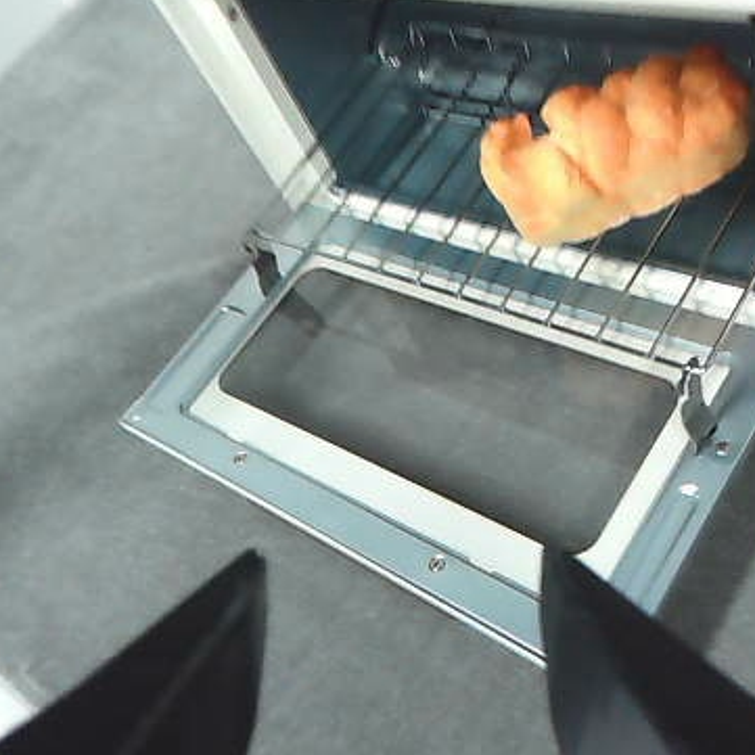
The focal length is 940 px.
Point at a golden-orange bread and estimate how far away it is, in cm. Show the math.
Pixel: (653, 136)
Opposite edges: (496, 195), (747, 93)
Apparent size = √((747 - 496)² + (195 - 93)²) = 271 px
Real size ≈ 10.1 cm
Depth = focal length × real size / apparent size = 940 × 10.1 / 271 = 35.0 cm
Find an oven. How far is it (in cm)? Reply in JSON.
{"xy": [448, 396], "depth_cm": 47.9}
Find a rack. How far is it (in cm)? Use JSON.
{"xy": [392, 203], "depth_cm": 51.2}
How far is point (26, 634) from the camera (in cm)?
48.1
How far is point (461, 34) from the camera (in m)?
0.530
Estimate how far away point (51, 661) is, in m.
0.466
